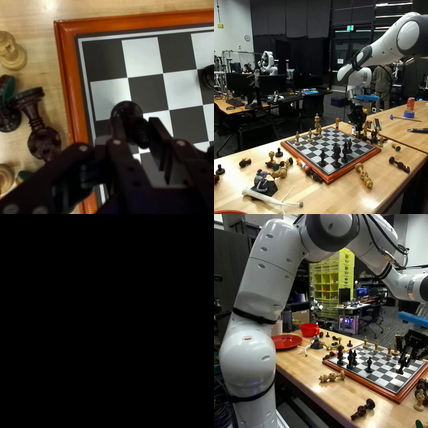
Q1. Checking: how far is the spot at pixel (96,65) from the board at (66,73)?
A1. 1.3 in

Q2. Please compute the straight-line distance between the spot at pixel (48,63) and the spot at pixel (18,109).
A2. 2.4 in

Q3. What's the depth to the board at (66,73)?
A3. 9.1 in

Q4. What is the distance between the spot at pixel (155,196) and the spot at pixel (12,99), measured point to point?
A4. 6.4 in

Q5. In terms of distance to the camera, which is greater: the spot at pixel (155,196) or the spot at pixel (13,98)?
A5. the spot at pixel (13,98)

